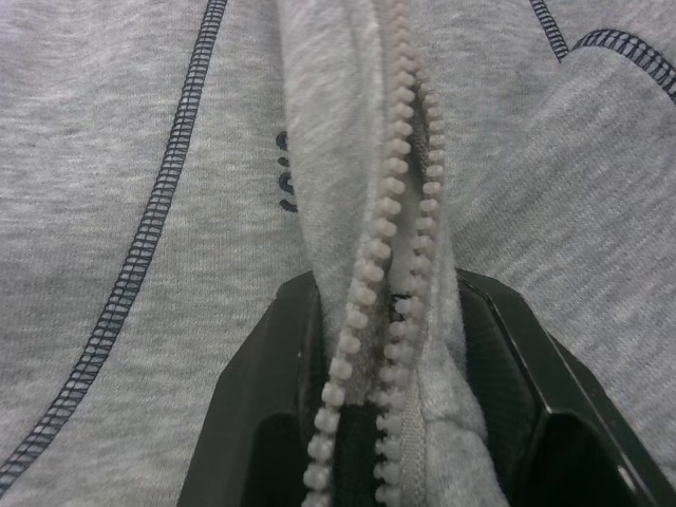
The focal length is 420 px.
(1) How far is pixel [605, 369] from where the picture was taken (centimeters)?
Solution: approx. 8.0 cm
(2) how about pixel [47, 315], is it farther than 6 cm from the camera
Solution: yes
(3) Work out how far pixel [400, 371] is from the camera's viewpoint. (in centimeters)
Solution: approx. 6.5 cm
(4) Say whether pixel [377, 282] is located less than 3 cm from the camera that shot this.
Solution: no
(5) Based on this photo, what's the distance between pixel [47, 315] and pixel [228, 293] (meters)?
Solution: approx. 0.040 m
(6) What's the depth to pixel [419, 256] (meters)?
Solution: approx. 0.071 m
